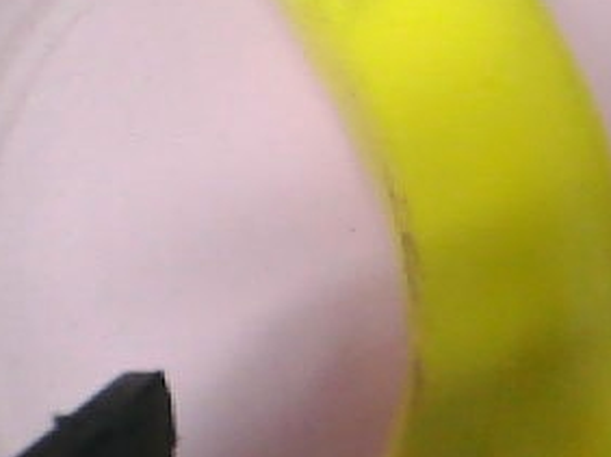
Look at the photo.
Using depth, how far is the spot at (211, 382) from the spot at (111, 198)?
Approximately 39 mm.
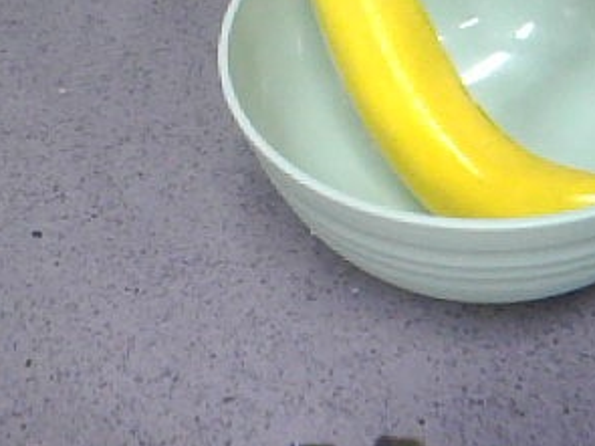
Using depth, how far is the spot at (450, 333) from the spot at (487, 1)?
Approximately 156 mm.
